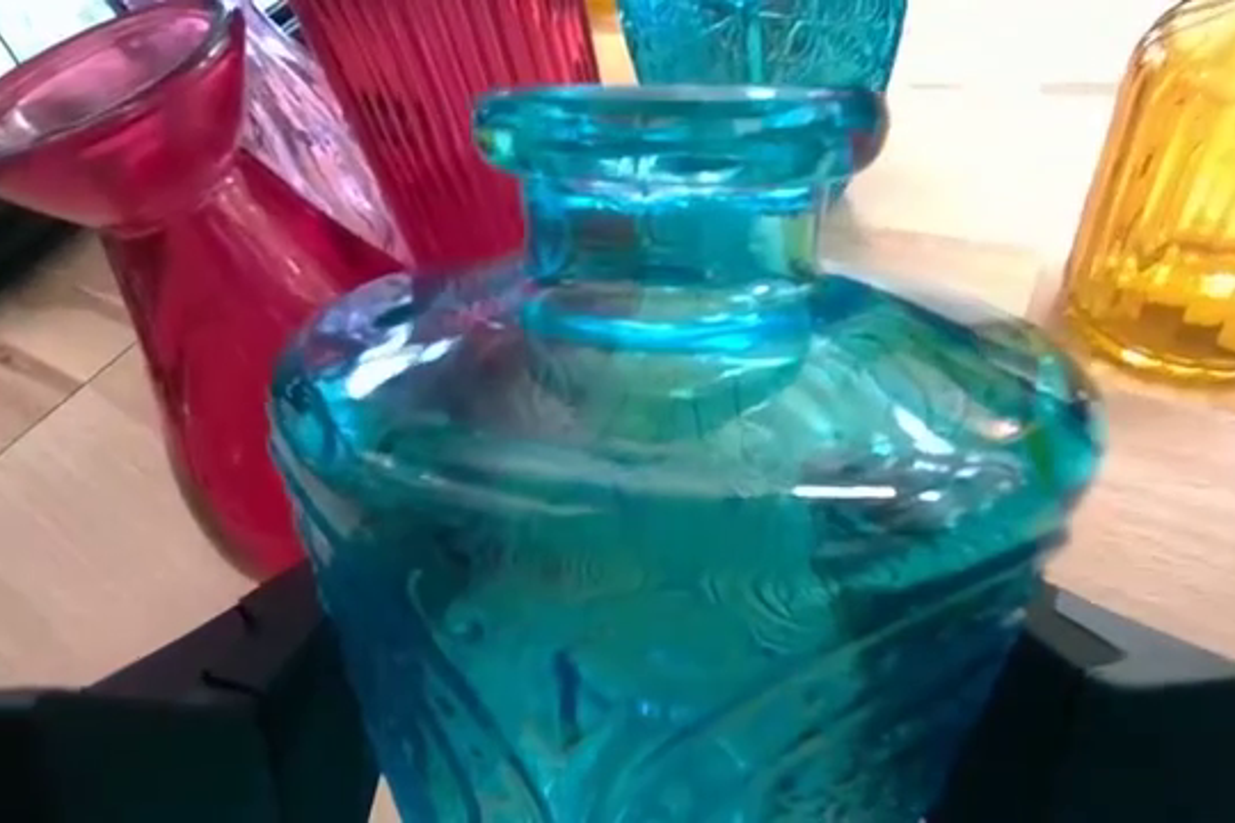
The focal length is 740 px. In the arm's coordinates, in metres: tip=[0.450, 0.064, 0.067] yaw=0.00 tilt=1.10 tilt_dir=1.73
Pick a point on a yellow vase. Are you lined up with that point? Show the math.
Yellow vase: pixel (1169, 300)
Where the gripper would land, going straight down: (628, 538)
Error right in the picture ~ 0.124 m
Error up in the picture ~ 0.078 m
Picture right, in the arm's axes = (cos(yaw), sin(yaw)) = (cos(0.00), sin(0.00)) = (1.000, 0.000)
Picture up, in the arm's axes = (-sin(yaw), cos(yaw)) = (0.000, 1.000)
Move = error right * picture right + error up * picture up = 0.124 * (1.000, 0.000) + 0.078 * (0.000, 1.000) = (0.124, 0.078) m
New position = tip + move = (0.450, 0.064) + (0.124, 0.078) = (0.574, 0.142) m
Distance to move = sqrt(0.124**2 + 0.078**2) = 0.146 m
Lined up (within 0.02 m)? 0.146 >= 0.02, so no
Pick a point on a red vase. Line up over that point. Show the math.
Red vase: pixel (92, 138)
Where the gripper would land, going straight down: (628, 538)
Error right in the picture ~ -0.053 m
Error up in the picture ~ 0.029 m
Picture right, in the arm's axes = (cos(yaw), sin(yaw)) = (cos(0.00), sin(0.00)) = (1.000, 0.000)
Picture up, in the arm's axes = (-sin(yaw), cos(yaw)) = (0.000, 1.000)
Move = error right * picture right + error up * picture up = -0.053 * (1.000, 0.000) + 0.029 * (0.000, 1.000) = (-0.053, 0.029) m
New position = tip + move = (0.450, 0.064) + (-0.053, 0.029) = (0.397, 0.093) m
Distance to move = sqrt((-0.053)**2 + 0.029**2) = 0.060 m
Already lined up (within 0.02 m)? 0.060 >= 0.02, so no
